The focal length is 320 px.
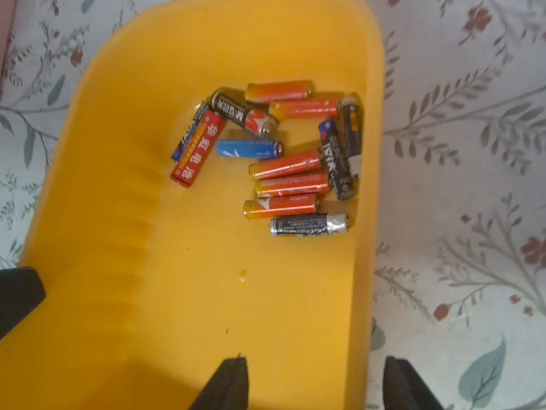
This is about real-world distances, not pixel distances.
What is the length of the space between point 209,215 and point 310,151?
0.08 metres

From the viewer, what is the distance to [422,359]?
6.09 inches

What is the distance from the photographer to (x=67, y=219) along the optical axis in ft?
0.66

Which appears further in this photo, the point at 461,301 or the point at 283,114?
the point at 283,114

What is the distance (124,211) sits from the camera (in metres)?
0.23

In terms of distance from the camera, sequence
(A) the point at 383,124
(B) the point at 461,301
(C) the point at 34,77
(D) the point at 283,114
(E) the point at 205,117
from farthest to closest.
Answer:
(C) the point at 34,77, (E) the point at 205,117, (D) the point at 283,114, (A) the point at 383,124, (B) the point at 461,301

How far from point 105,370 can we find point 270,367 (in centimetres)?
11.1

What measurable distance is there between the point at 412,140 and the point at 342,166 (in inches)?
1.57

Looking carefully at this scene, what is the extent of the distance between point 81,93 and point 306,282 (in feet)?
0.53

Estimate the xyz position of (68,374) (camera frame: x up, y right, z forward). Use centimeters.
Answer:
(-9.1, -11.6, 20.7)

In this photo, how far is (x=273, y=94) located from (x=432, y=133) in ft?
0.32

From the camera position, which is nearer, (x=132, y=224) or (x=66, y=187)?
(x=66, y=187)

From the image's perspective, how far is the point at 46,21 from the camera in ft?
1.12

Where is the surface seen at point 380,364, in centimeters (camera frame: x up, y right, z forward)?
(-7.7, 5.7, 16.4)

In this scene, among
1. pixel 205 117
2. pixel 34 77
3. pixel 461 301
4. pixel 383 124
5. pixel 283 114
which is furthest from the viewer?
pixel 34 77

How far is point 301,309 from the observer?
0.18 metres

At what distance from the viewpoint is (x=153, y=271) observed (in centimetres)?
23.5

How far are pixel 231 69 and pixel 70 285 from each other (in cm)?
15.3

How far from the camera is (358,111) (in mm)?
178

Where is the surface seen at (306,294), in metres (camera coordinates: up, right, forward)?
(-0.047, 0.020, 0.182)

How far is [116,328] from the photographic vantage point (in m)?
0.23

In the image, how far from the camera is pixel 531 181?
0.457ft
